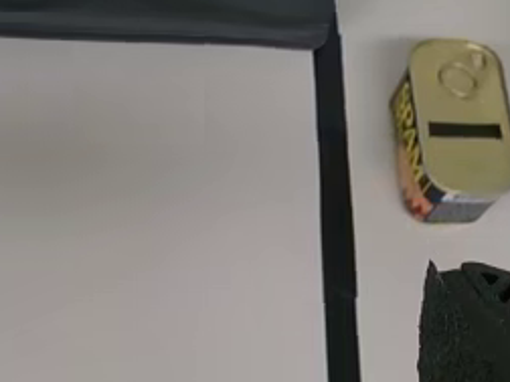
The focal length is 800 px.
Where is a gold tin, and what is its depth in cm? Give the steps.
Pixel: (454, 128)
Edge pixels: (438, 39), (468, 220)
Apparent size = sqrt((468 - 438)**2 + (220 - 39)**2) = 183 px
Actual size ~ 10.6 cm
Depth = focal length * actual size / apparent size = 800 * 10.6 / 183 = 46.3 cm
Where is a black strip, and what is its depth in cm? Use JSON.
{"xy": [328, 61], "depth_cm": 50.8}
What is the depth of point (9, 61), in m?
0.490
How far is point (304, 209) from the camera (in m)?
0.468
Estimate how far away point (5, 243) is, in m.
0.446
